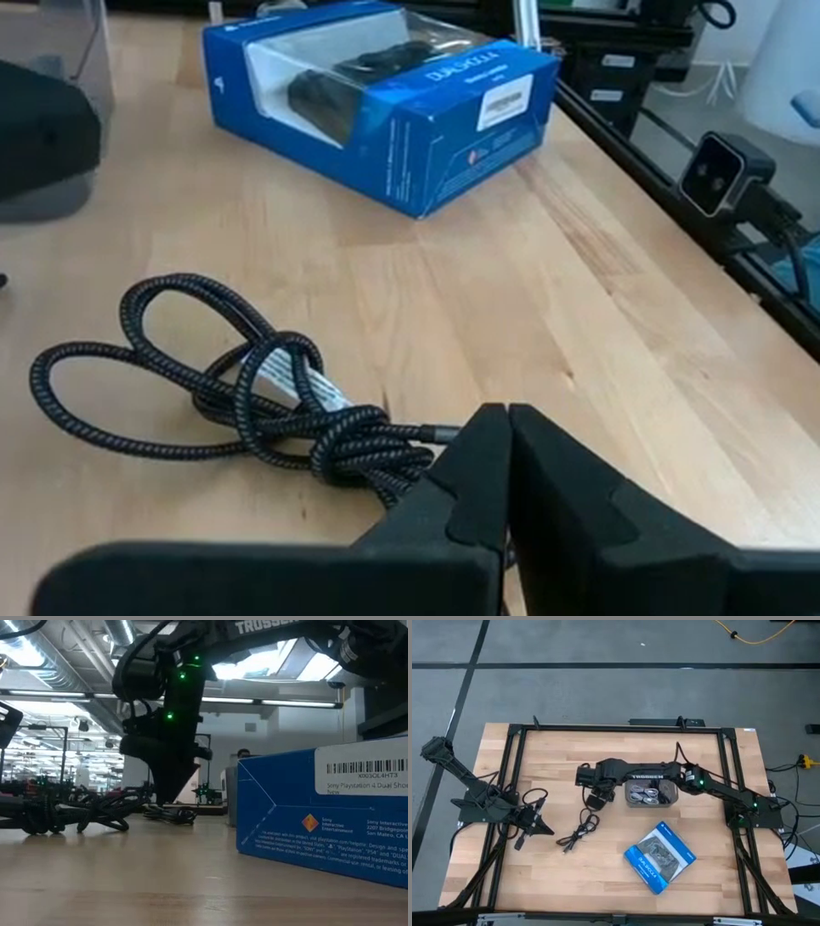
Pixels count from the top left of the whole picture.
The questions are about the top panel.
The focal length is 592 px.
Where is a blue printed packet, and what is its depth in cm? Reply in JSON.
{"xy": [381, 90], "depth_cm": 34.2}
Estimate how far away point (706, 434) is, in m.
0.264
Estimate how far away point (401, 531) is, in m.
0.062
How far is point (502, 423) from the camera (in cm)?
9.4
